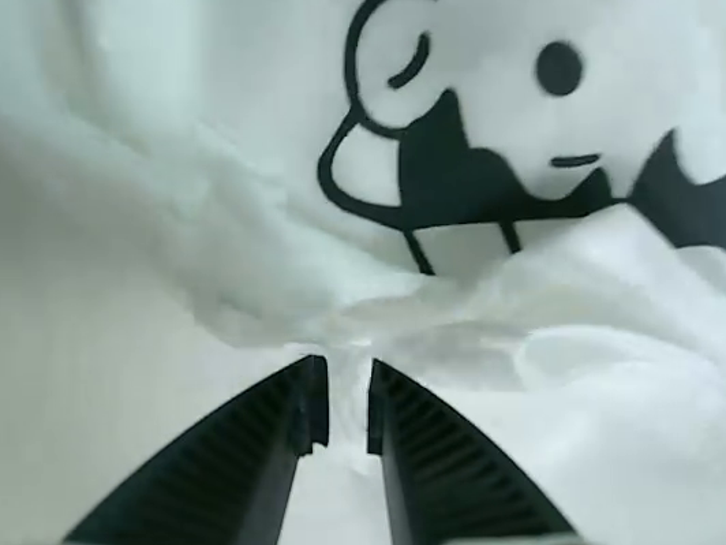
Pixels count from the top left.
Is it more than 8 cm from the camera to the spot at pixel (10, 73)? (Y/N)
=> Y.
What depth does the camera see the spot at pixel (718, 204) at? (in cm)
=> 14.3
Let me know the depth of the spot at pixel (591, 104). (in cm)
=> 13.4
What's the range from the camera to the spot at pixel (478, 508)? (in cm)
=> 8.8
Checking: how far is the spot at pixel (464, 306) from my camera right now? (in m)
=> 0.142
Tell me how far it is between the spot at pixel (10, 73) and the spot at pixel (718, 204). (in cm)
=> 15.8
